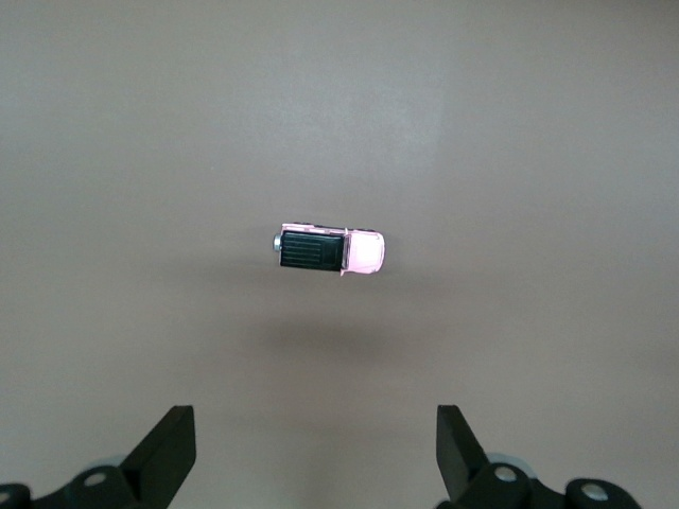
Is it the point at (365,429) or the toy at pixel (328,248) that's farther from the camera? The point at (365,429) is further.
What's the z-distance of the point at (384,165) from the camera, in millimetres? It's about 497 mm away.
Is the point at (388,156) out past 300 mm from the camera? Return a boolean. true
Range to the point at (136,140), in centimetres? Roughly 48.9 cm from the viewpoint.
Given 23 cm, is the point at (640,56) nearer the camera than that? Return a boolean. false
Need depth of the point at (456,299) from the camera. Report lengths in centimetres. The point at (456,299) sits about 52.8 cm away.
